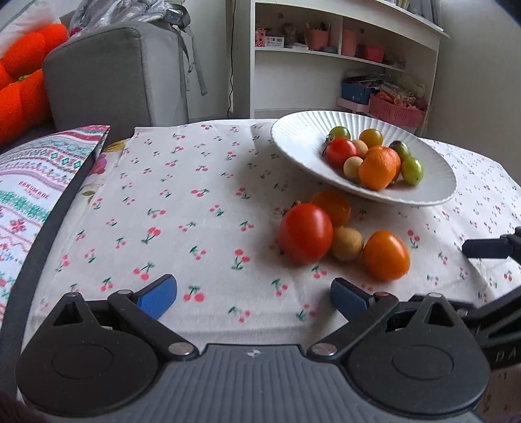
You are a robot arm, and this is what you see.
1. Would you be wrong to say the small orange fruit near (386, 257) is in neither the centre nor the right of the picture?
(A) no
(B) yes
(B)
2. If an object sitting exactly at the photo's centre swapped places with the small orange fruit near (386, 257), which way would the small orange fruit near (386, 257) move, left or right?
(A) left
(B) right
(A)
